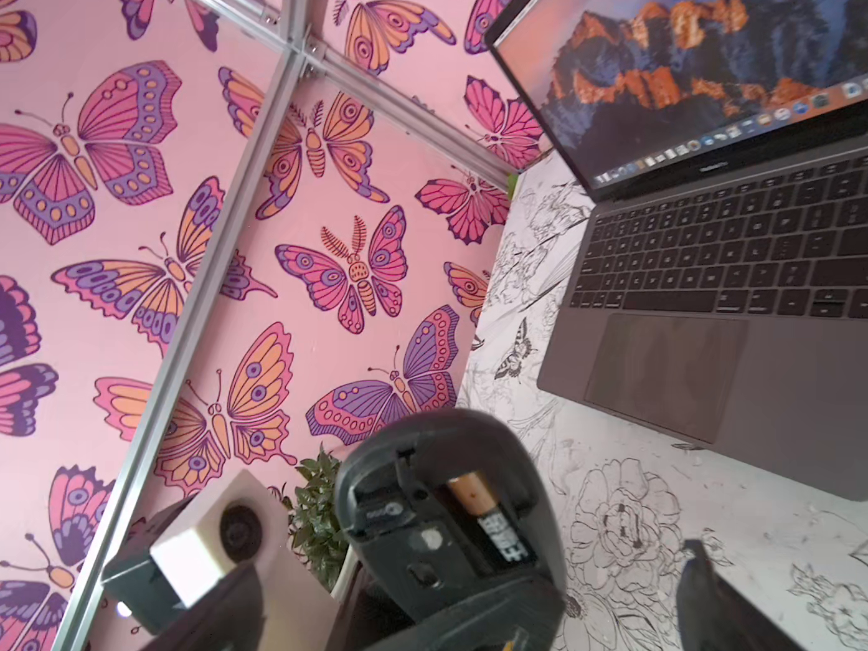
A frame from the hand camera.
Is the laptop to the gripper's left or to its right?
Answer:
right
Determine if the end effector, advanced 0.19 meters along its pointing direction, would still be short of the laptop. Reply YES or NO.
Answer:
YES
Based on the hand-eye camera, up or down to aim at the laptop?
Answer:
up
